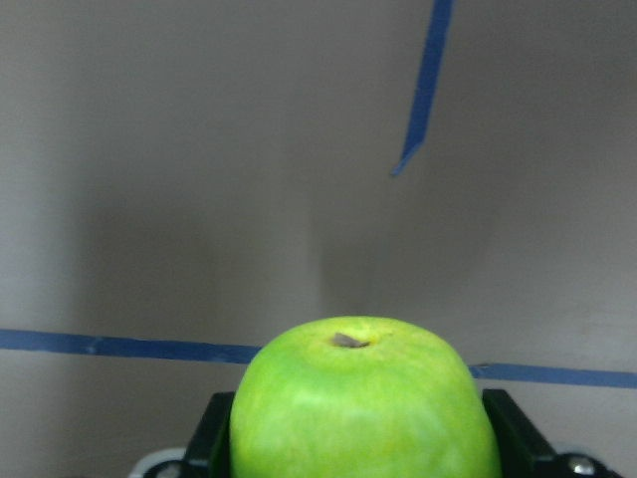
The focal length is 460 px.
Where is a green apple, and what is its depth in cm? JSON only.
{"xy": [348, 397], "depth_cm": 12.8}
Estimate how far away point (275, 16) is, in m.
0.207
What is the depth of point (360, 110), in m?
0.221
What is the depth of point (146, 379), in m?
0.234
